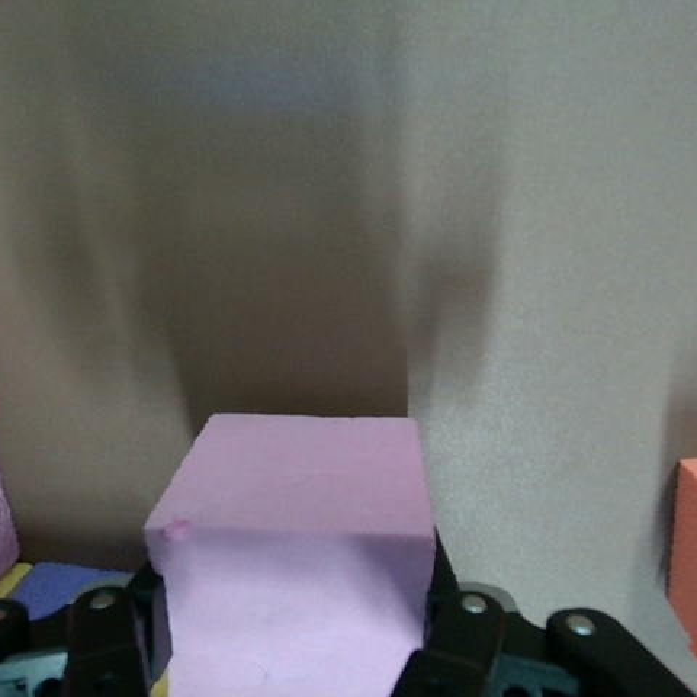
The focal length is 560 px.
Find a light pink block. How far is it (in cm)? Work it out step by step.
Pixel: (289, 529)
Edges: (150, 556), (433, 556)
Size in pixels = 433 − 150 = 283 px
True size ≈ 6.0 cm
Depth = focal length × true size / size in pixels = 560 × 6.0 / 283 = 11.9 cm
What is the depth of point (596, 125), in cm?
15.0
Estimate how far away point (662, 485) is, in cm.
18.3
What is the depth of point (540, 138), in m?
0.152
